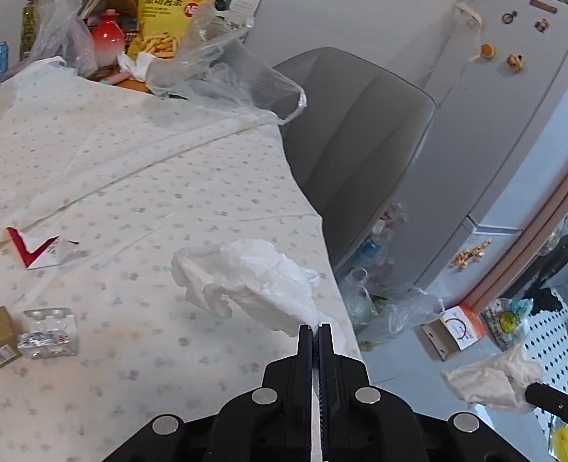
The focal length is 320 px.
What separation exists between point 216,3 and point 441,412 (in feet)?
5.14

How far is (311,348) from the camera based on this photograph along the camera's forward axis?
10.8 centimetres

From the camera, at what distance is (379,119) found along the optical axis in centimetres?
66.4

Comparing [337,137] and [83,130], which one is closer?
[83,130]

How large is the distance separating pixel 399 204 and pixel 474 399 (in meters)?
1.12

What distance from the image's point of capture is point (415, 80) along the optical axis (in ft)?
3.56

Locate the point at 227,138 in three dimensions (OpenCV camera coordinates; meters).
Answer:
(-0.089, -0.144, 0.472)

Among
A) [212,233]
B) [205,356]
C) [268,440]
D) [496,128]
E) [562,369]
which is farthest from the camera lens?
[562,369]

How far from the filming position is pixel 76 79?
1.304ft

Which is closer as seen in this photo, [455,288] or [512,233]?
[512,233]

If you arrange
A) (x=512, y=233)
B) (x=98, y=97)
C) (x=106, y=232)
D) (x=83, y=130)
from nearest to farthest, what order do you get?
(x=106, y=232), (x=83, y=130), (x=98, y=97), (x=512, y=233)

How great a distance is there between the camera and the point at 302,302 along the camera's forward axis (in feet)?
0.46

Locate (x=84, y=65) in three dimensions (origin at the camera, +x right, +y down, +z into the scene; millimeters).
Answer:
(-409, -340, 486)

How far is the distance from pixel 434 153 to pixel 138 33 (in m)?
1.03

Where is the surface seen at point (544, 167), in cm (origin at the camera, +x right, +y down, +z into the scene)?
(87.2, -23.9, 79.6)

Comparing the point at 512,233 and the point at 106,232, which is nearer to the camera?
the point at 106,232

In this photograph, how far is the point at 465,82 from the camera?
2.917 feet

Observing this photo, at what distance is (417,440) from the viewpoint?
5.5 centimetres

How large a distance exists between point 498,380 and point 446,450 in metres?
0.20

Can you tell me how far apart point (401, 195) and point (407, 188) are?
4.5 cm

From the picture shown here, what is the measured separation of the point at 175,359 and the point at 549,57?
1132 millimetres

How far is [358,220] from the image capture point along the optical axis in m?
0.66

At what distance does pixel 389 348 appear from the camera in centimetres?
116.1
